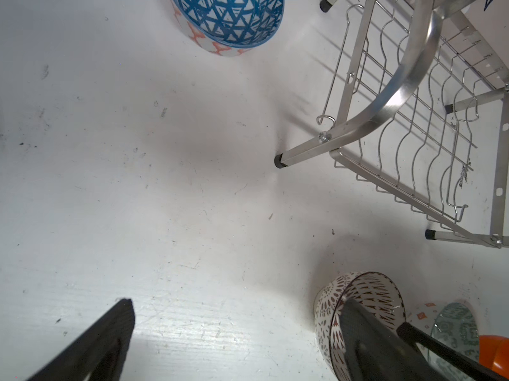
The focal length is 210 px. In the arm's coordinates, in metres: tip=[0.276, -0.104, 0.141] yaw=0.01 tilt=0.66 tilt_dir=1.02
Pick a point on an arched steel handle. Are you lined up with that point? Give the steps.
Arched steel handle: pixel (431, 12)
Where the gripper would land if lowered straight down: (183, 250)
Gap right in the picture ≈ 0.122 m
Gap up in the picture ≈ 0.152 m
Picture right, in the arm's axes = (cos(yaw), sin(yaw)) = (cos(0.01), sin(0.01)) = (1.000, 0.010)
Picture up, in the arm's axes = (-sin(yaw), cos(yaw)) = (-0.010, 1.000)
Move = gap right × picture right + gap up × picture up = 0.122 × (1.000, 0.010) + 0.152 × (-0.010, 1.000) = (0.120, 0.153) m
Goal = tip + move = (0.276, -0.104) + (0.120, 0.153) = (0.396, 0.049) m
Distance to move = √(0.120² + 0.153²) = 0.194 m
Lined up (within 0.02 m)? 0.194 ≥ 0.02, so no
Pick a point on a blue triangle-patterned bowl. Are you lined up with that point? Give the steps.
Blue triangle-patterned bowl: pixel (240, 24)
Where the gripper would land if lowered straight down: (183, 250)
Gap right in the picture ≈ 0.055 m
Gap up in the picture ≈ 0.229 m
Picture right, in the arm's axes = (cos(yaw), sin(yaw)) = (cos(0.01), sin(0.01)) = (1.000, 0.010)
Picture up, in the arm's axes = (-sin(yaw), cos(yaw)) = (-0.010, 1.000)
Move = gap right × picture right + gap up × picture up = 0.055 × (1.000, 0.010) + 0.229 × (-0.010, 1.000) = (0.053, 0.230) m
Goal = tip + move = (0.276, -0.104) + (0.053, 0.230) = (0.329, 0.126) m
Distance to move = √(0.053² + 0.230²) = 0.236 m
Lined up (within 0.02 m)? 0.236 ≥ 0.02, so no
